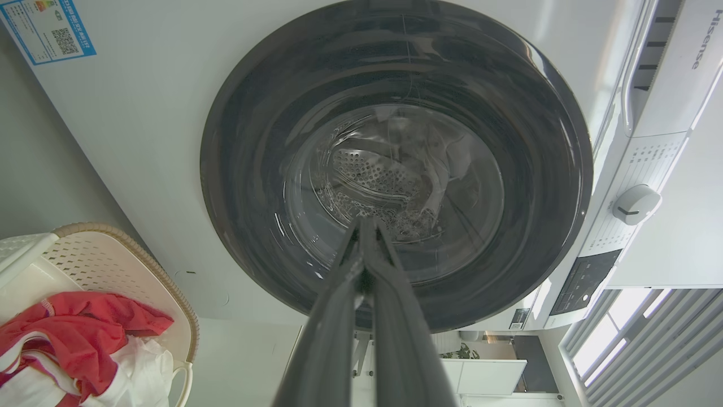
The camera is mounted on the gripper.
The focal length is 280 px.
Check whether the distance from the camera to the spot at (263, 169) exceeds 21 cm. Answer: yes
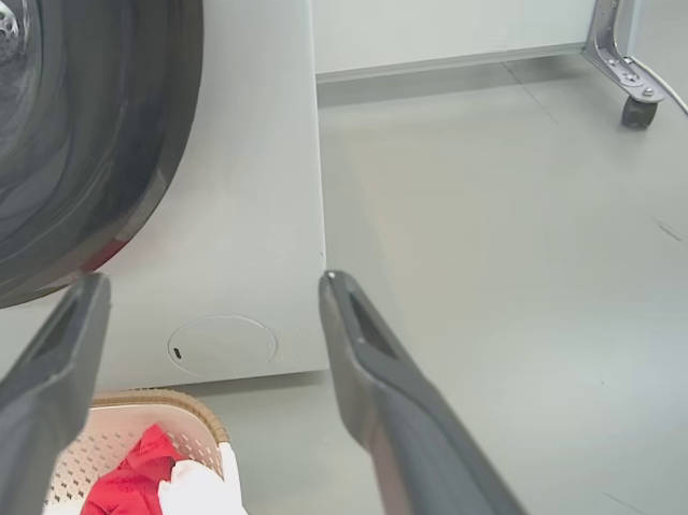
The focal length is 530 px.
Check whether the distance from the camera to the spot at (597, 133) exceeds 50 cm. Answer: yes
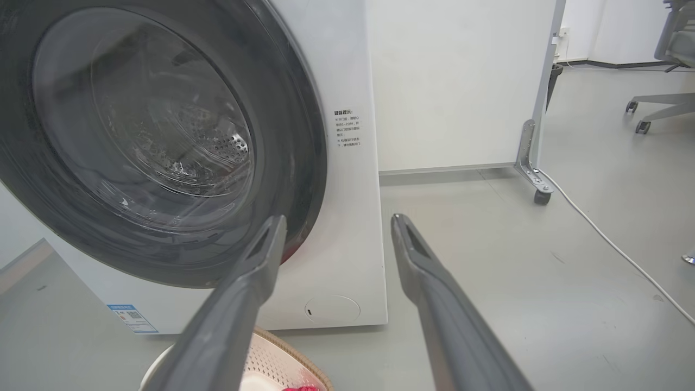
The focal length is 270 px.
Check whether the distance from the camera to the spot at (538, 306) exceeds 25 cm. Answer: yes
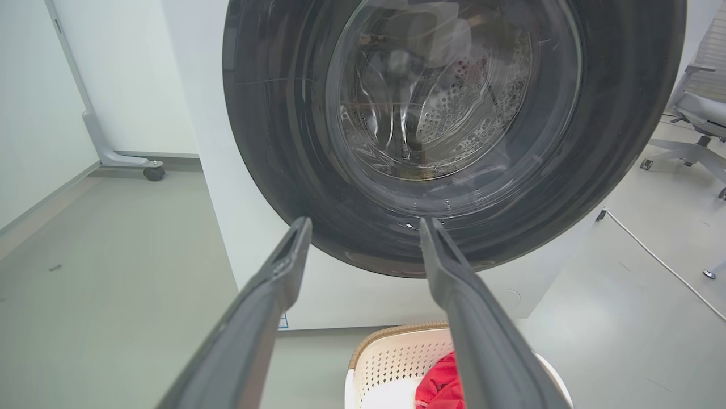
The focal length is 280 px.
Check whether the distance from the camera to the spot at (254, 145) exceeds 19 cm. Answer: yes
